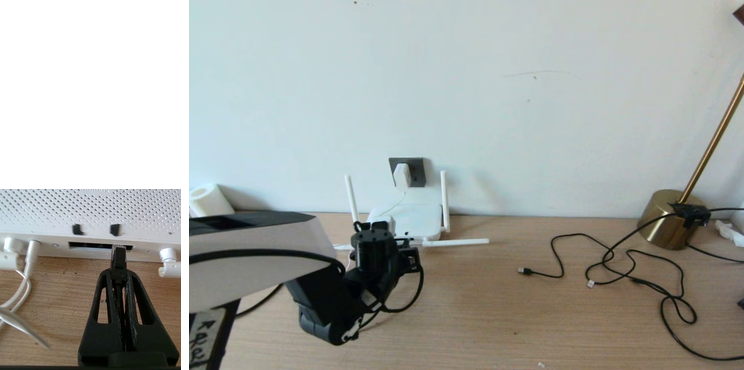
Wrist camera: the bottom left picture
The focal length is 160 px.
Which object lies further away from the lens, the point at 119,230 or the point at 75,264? the point at 75,264
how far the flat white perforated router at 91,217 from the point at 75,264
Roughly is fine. 5 centimetres
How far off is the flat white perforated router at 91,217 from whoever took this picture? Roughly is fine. 14 centimetres
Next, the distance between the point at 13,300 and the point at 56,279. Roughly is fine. 4 centimetres
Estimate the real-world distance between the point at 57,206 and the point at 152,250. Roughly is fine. 9 centimetres
